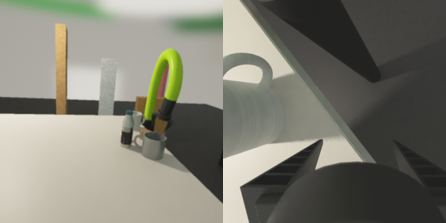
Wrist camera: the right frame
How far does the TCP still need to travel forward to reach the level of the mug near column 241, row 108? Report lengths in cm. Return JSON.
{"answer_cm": 1}
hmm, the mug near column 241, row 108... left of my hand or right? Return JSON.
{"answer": "left"}
